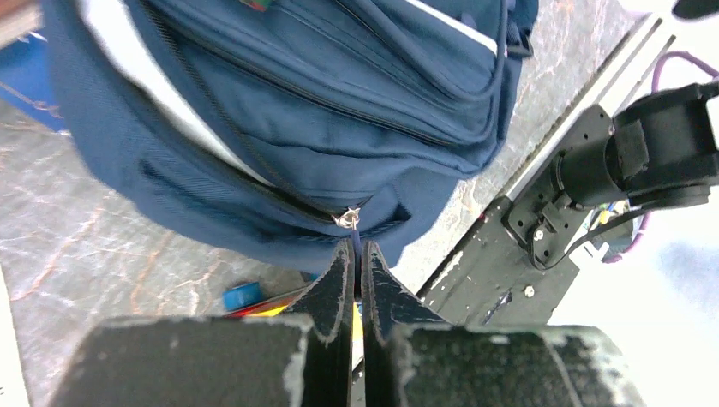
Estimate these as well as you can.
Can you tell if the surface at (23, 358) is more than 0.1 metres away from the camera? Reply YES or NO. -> YES
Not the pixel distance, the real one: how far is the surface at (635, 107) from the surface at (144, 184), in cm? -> about 34.3 centimetres
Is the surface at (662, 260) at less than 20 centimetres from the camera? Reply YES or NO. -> NO
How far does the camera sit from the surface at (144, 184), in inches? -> about 7.2 inches
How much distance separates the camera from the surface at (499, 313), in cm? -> about 33.5 centimetres
